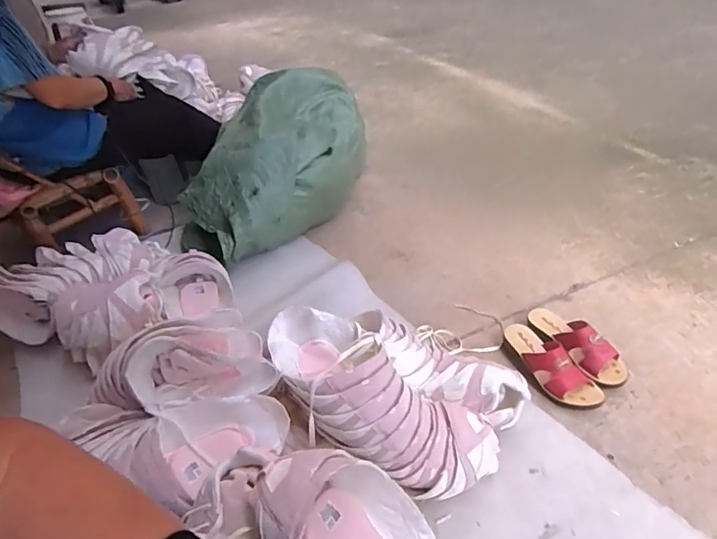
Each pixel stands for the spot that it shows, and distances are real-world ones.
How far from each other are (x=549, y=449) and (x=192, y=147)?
129.8 centimetres

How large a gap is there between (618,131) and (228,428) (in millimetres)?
1729

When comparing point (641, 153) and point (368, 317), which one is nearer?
point (368, 317)

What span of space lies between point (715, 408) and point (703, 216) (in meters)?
0.71

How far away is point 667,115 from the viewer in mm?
1842

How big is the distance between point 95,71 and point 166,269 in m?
0.64

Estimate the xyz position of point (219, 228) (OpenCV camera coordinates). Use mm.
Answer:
(-370, -109, 1292)

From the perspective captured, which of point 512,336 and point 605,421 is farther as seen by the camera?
point 512,336

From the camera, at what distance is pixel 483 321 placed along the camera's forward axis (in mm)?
1117

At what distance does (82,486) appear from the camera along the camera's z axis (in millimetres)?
267

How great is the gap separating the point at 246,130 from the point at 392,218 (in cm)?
48.7

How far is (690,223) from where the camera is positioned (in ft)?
4.46

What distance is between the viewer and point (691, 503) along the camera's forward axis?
30.67 inches

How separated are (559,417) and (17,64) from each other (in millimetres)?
1335

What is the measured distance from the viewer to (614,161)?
1.63m

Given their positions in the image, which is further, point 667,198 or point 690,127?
point 690,127

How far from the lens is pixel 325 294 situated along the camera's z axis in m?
1.17

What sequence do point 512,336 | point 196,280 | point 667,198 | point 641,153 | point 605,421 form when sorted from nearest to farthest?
point 605,421, point 512,336, point 196,280, point 667,198, point 641,153

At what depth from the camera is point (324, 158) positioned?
4.366 feet

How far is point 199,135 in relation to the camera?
4.997 feet

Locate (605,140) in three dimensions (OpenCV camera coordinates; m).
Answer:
(0.888, -0.461, 1.743)

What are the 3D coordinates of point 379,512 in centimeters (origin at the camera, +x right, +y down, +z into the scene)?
(2.6, 29.5, 59.2)

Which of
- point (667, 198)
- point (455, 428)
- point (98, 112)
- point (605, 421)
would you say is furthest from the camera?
point (667, 198)
